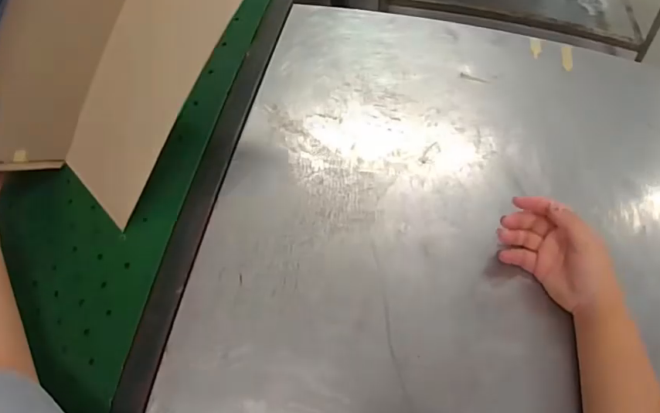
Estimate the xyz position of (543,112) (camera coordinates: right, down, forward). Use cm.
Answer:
(29.7, -12.5, 59.8)

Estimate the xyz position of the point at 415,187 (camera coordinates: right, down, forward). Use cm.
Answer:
(10.0, -2.2, 54.7)

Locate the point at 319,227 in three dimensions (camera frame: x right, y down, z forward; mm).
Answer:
(-11, 23, 527)

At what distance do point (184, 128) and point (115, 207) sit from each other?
142 millimetres

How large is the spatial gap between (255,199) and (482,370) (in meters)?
0.31

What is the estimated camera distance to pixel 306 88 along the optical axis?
24.62 inches

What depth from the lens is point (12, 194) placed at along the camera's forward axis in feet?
1.76

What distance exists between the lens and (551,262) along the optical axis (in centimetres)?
47.0

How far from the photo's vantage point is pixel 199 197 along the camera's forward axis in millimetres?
546

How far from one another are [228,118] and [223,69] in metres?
0.09

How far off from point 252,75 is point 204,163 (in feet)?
0.52

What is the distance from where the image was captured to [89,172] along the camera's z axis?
54.1 centimetres

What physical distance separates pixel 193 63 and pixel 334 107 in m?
0.21

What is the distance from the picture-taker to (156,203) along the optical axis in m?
0.54

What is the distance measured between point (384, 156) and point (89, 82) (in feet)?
1.26

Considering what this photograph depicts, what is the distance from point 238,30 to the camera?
26.81 inches

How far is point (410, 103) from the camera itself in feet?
2.00

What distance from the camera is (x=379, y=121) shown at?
59.4cm
